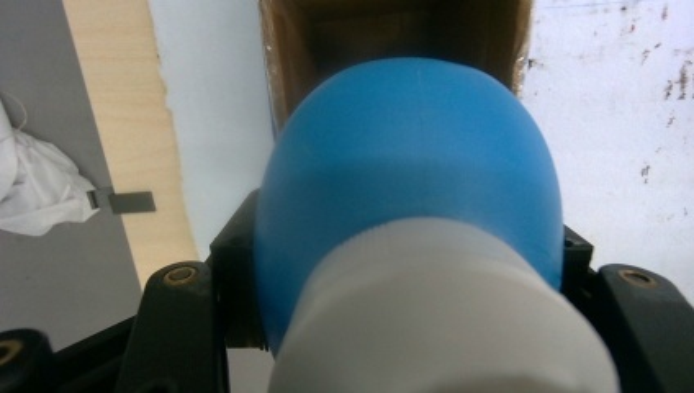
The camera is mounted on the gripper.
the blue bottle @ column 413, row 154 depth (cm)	7.7
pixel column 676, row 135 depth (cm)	29.9
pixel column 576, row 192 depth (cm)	31.7
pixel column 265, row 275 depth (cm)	8.8
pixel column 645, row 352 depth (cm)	6.2
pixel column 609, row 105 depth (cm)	29.3
